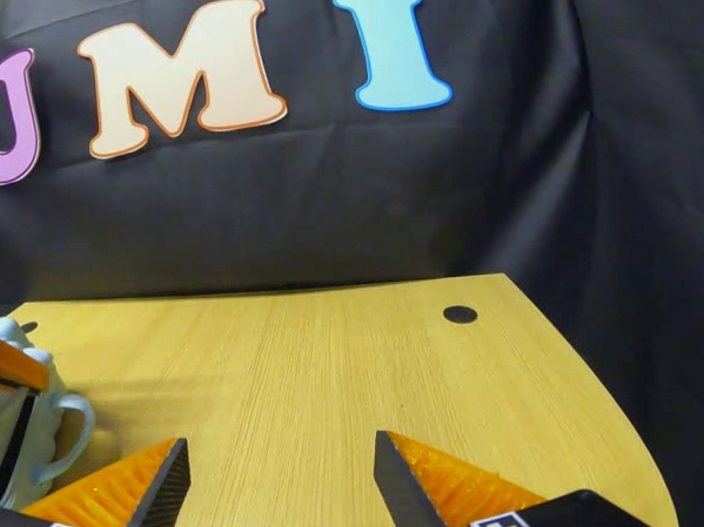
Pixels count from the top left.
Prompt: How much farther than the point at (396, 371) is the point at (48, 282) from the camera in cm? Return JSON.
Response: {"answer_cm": 17.1}

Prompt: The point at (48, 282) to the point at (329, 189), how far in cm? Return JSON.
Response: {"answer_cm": 66.2}

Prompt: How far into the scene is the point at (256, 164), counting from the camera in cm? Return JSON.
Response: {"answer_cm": 61.0}

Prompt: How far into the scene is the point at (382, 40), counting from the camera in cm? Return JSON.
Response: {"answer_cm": 55.1}

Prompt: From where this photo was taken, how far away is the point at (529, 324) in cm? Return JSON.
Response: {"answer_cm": 55.8}

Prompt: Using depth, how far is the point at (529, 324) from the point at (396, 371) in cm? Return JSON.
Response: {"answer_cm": 24.9}

